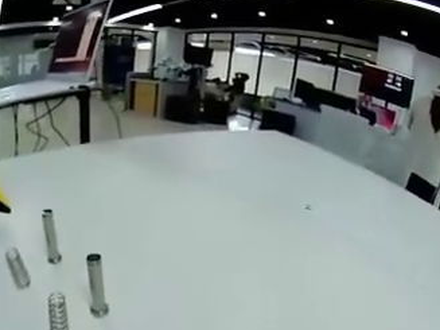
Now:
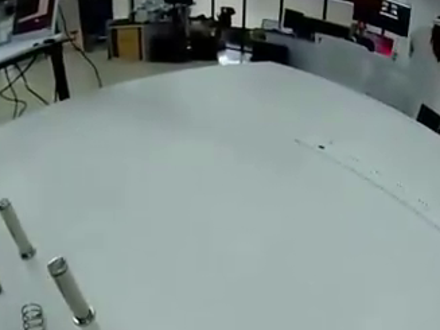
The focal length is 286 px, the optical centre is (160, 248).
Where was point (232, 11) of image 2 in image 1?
[246, 77]
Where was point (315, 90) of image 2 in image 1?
[312, 160]
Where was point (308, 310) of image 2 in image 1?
[281, 325]
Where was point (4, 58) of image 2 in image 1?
[41, 94]
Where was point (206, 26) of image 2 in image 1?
[220, 89]
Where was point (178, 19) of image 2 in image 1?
[195, 80]
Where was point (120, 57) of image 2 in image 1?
[135, 110]
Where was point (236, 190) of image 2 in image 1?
[230, 235]
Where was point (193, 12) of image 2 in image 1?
[209, 75]
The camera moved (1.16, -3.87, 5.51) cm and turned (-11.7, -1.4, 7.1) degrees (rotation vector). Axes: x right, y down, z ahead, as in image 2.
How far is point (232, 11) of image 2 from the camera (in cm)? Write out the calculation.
Match in image 1: (246, 77)
Lens distortion: too large to triangulate
Estimated depth ≈ 360.3 cm
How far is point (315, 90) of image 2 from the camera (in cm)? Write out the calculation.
Match in image 1: (312, 160)
Lens distortion: too large to triangulate
Estimated depth ≈ 61.1 cm
